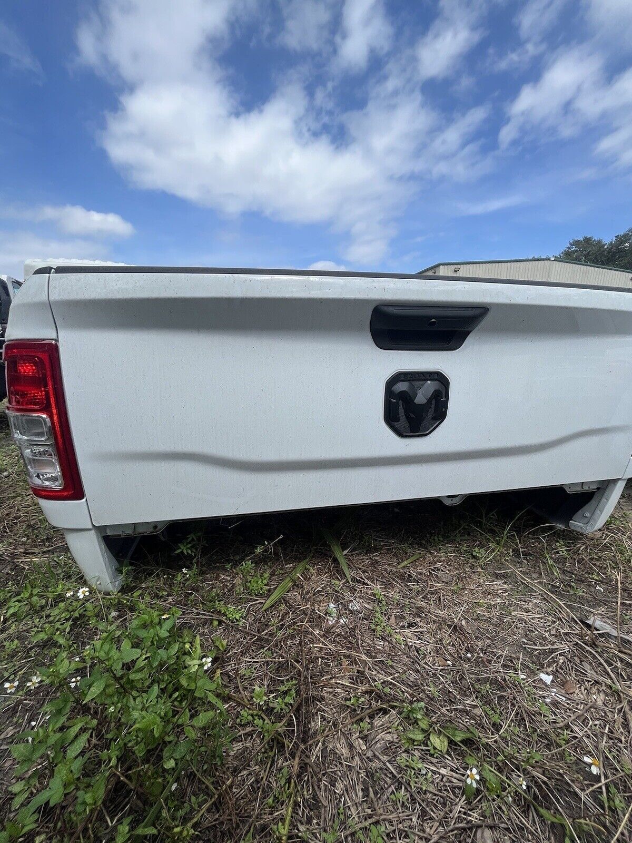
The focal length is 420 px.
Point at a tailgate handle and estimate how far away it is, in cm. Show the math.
Pixel: (423, 326)
Endpoints: (371, 329), (481, 321)
Apparent span = √((481 − 371)² + (329 − 321)²) = 110 px
Physical span ≈ 31.4 cm
Depth = focal length × physical span / apparent span = 420 × 31.4 / 110 = 119.9 cm
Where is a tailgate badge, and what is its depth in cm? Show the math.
Pixel: (415, 402)
Endpoints: (391, 429), (442, 373)
Apparent span = √((442 − 391)² + (429 − 373)²) = 76 px
Physical span ≈ 22.0 cm
Depth = focal length × physical span / apparent span = 420 × 22.0 / 76 = 121.6 cm
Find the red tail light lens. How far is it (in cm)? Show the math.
Pixel: (26, 383)
Endpoints: (8, 345), (32, 409)
Apparent span = √((32 − 8)² + (409 − 345)²) = 68 px
Physical span ≈ 17.1 cm
Depth = focal length × physical span / apparent span = 420 × 17.1 / 68 = 105.6 cm
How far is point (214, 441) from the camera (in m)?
1.168
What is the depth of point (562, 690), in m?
1.211
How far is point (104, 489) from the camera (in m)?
1.157
